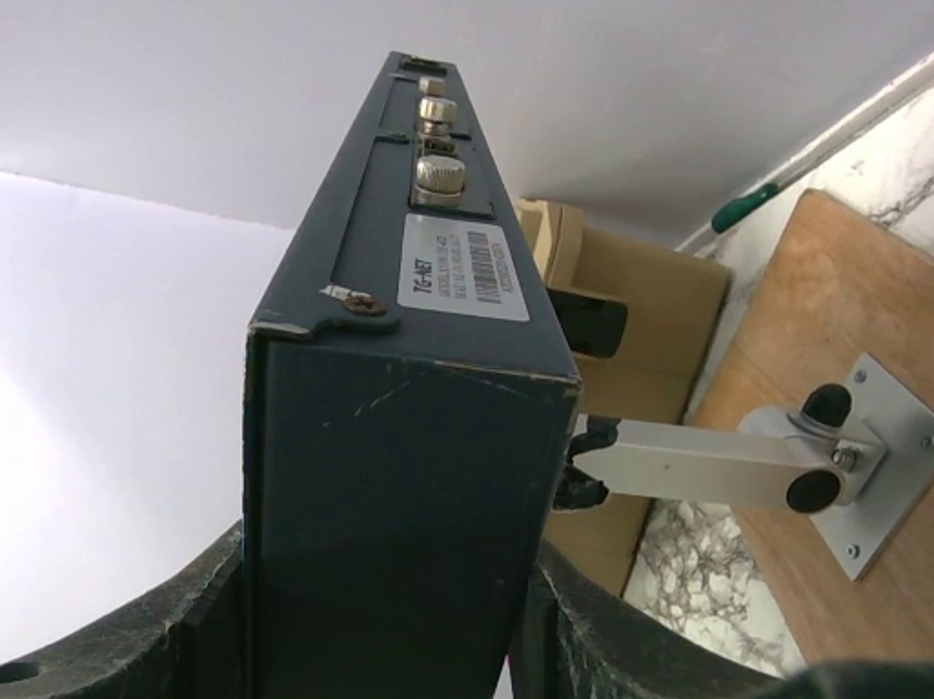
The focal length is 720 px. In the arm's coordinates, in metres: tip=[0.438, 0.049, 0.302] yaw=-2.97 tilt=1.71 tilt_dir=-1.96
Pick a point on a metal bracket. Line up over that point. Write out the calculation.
Metal bracket: pixel (916, 437)
Going straight down, the gripper lands: right of the image
Offset right in the image ≈ 0.021 m (measured in the arm's xy plane; from this camera angle, the point appears left of the landing spot)
Offset up in the image ≈ 0.224 m
Image right, in the arm's axes = (cos(yaw), sin(yaw)) = (cos(-2.97), sin(-2.97)) = (-0.985, -0.171)
Image up, in the arm's axes = (-sin(yaw), cos(yaw)) = (0.171, -0.985)
Move = offset right · image right + offset up · image up = 0.021 · (-0.985, -0.171) + 0.224 · (0.171, -0.985) = (0.018, -0.224) m
Goal = tip + move = (0.438, 0.049) + (0.018, -0.224) = (0.456, -0.175) m
Distance to move = √(0.018² + (-0.224)²) = 0.225 m
Lined up before the move (within 0.02 m)? 0.225 ≥ 0.02, so no
